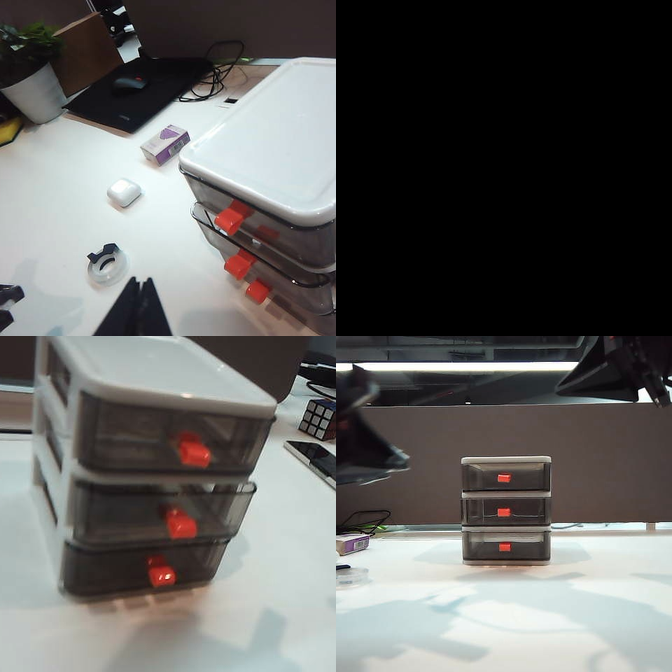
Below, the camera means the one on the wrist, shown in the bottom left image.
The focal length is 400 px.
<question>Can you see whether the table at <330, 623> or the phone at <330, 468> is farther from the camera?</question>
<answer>phone</answer>
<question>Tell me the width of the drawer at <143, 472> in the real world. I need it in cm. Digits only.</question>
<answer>3.8</answer>
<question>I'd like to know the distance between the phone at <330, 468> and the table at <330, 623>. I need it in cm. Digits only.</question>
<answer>36.1</answer>
